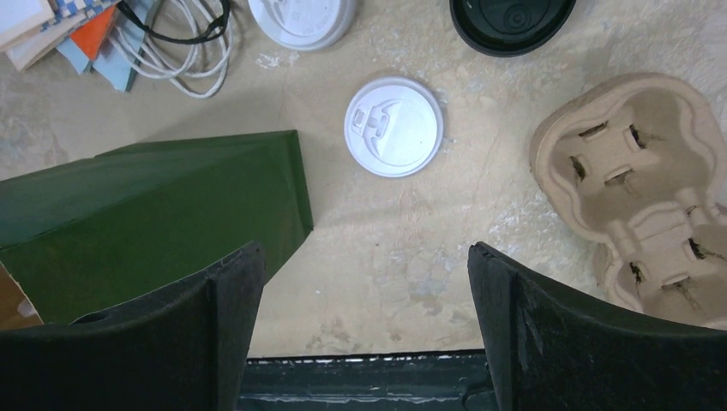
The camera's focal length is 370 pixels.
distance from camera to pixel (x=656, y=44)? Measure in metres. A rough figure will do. 0.28 metres
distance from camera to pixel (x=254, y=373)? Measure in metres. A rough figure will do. 0.53 metres
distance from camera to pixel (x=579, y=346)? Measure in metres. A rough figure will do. 0.07 metres
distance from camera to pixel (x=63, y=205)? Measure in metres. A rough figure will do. 0.18 metres
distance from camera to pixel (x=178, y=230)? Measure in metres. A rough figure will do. 0.22 metres
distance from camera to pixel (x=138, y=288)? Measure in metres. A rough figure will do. 0.19 metres
